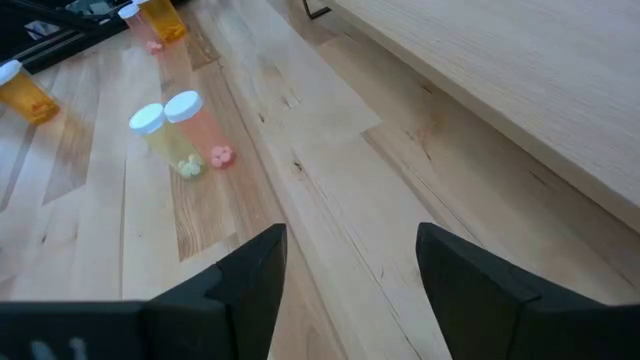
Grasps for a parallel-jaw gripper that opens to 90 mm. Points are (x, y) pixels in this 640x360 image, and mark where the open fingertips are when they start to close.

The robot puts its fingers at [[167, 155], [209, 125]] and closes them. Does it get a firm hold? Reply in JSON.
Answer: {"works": false, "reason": "too_narrow"}

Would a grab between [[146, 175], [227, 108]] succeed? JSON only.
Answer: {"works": true}

